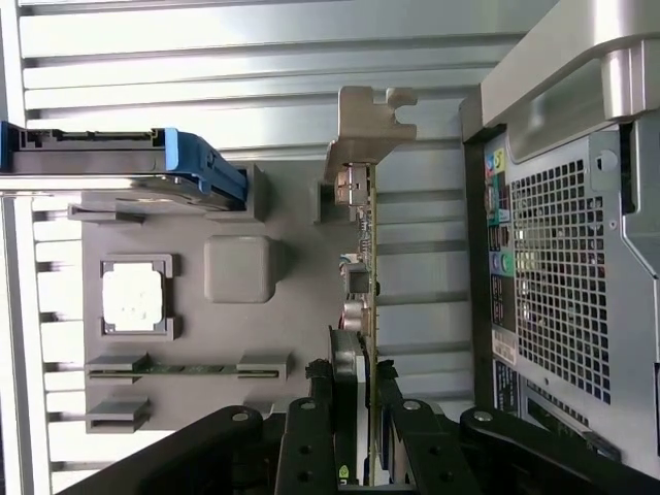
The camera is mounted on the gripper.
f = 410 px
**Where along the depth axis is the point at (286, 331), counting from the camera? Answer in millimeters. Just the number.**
313

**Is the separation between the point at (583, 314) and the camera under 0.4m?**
yes

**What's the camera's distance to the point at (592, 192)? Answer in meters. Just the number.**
0.179

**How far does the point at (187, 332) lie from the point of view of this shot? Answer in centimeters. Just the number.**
31.2

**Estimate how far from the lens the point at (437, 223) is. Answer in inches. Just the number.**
12.4

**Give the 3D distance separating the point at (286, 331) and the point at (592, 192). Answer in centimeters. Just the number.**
22.0

